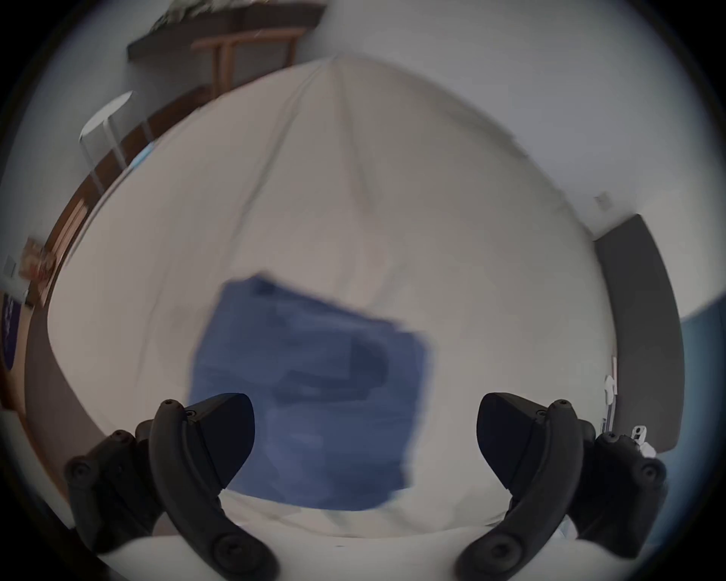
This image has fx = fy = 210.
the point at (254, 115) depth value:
35 cm
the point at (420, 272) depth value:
36 cm
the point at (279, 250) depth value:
30 cm
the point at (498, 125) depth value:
64 cm
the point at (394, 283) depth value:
34 cm
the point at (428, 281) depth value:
36 cm
